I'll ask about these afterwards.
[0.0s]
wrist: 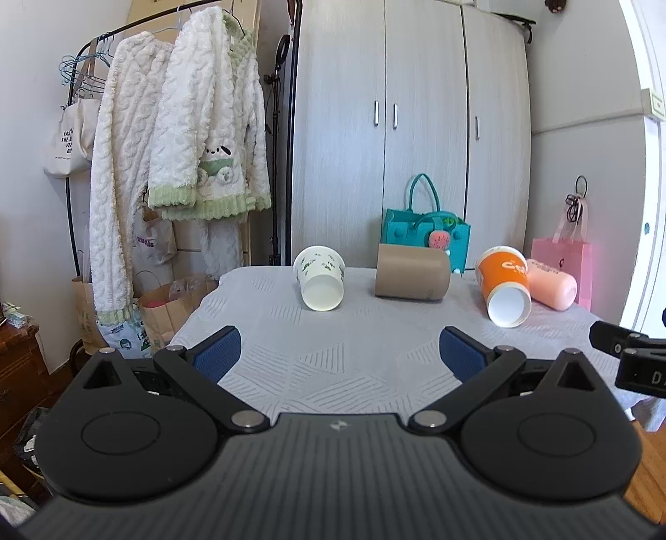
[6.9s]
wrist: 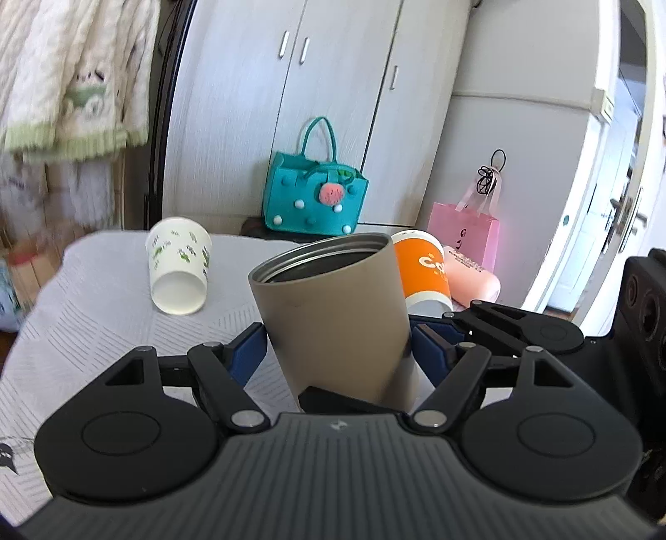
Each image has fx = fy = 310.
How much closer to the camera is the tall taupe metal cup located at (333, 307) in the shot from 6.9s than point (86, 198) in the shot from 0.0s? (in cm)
90.5 centimeters
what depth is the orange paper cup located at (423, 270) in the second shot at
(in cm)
33.2 centimeters
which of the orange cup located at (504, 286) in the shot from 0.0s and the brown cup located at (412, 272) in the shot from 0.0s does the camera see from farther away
the brown cup
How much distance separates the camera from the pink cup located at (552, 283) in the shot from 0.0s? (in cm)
40.0 centimeters
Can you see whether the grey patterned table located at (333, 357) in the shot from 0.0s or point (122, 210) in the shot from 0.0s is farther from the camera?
point (122, 210) in the shot from 0.0s
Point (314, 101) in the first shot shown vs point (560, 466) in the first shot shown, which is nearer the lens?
point (560, 466) in the first shot shown
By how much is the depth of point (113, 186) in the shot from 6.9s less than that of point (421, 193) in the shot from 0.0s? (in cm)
28.4 centimeters
